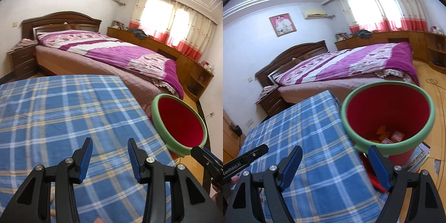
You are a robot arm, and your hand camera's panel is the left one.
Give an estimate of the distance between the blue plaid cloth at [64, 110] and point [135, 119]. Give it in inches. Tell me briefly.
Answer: About 7.7 in, straight-line.
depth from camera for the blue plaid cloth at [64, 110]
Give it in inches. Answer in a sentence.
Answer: That's 10.1 in.
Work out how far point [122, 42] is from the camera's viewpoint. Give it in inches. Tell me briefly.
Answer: Maybe 73.2 in.
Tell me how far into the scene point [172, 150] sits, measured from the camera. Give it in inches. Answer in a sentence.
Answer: I'd estimate 9.4 in.
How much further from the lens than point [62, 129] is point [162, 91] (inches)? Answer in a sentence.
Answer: That's about 17.7 in.
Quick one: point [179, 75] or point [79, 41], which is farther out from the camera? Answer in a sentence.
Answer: Point [179, 75] is the more distant one.
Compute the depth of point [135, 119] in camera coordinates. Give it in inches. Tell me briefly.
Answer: Around 11.4 in.
